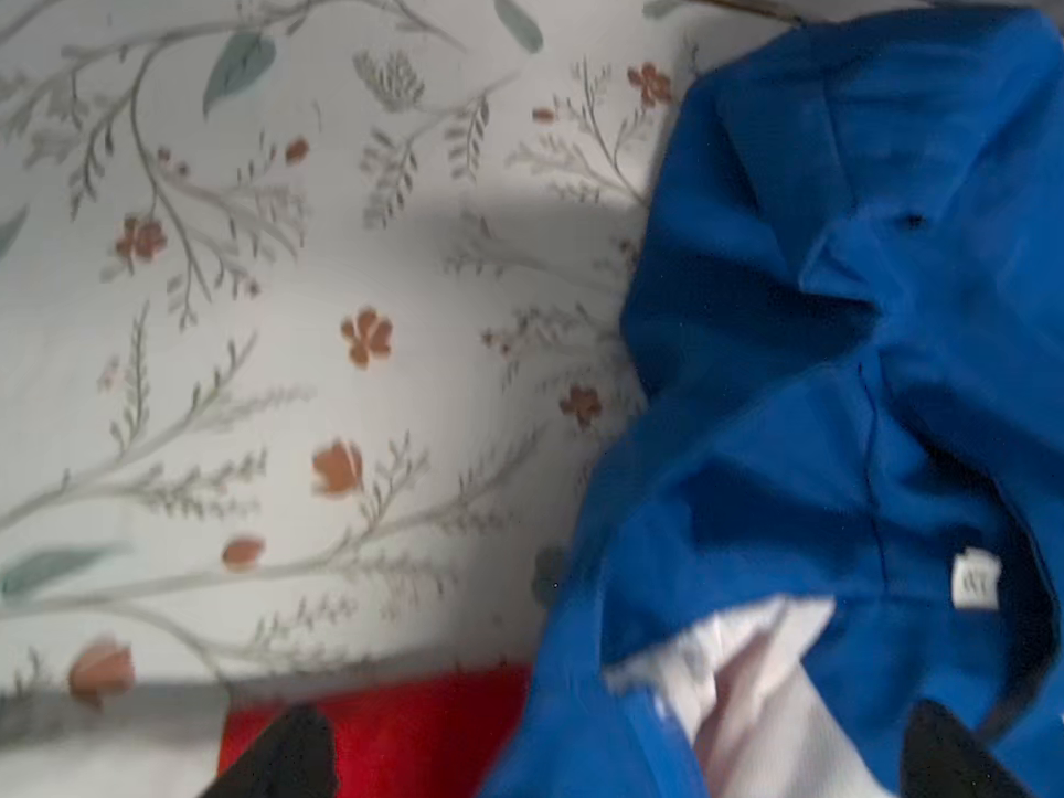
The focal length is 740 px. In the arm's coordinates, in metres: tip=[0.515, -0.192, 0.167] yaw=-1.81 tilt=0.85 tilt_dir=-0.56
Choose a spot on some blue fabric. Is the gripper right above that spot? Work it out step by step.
Blue fabric: at (898, 380)
Spot straight below the gripper: (446, 648)
Offset right in the picture ≈ 0.153 m
Offset up in the picture ≈ 0.084 m
Picture right, in the arm's axes = (cos(yaw), sin(yaw)) = (cos(-1.81), sin(-1.81)) = (-0.237, -0.972)
Picture up, in the arm's axes = (-sin(yaw), cos(yaw)) = (0.972, -0.237)
Move = offset right × picture right + offset up × picture up = 0.153 × (-0.237, -0.972) + 0.084 × (0.972, -0.237) = (0.045, -0.169) m
New position = tip + move = (0.515, -0.192) + (0.045, -0.169) = (0.560, -0.361) m
Distance to move = √(0.045² + (-0.169)²) = 0.175 m
Lined up (within 0.02 m)? 0.175 ≥ 0.02, so no
